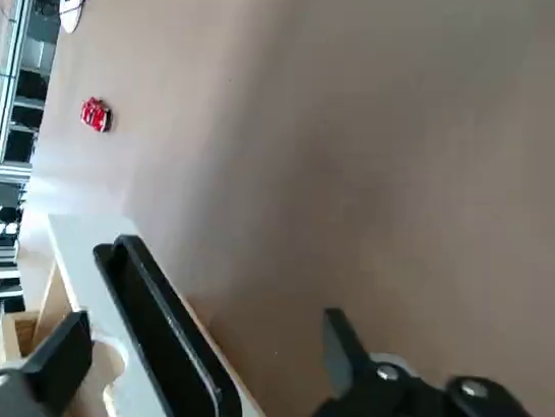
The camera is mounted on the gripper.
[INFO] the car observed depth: 772 millimeters
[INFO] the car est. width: 63 millimeters
